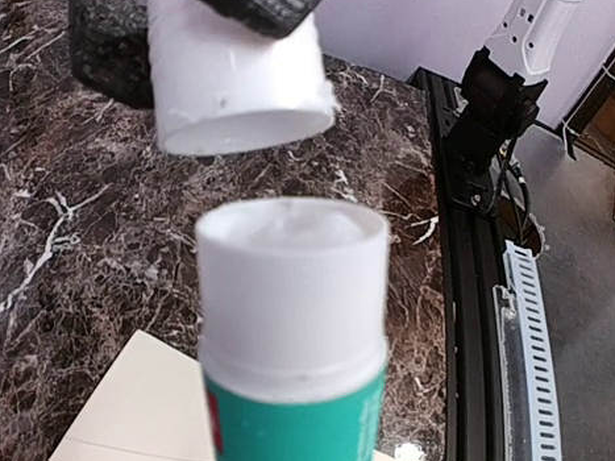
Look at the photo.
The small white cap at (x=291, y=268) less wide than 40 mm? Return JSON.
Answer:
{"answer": true}
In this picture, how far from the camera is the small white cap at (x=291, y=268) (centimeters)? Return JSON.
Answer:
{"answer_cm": 4.1}
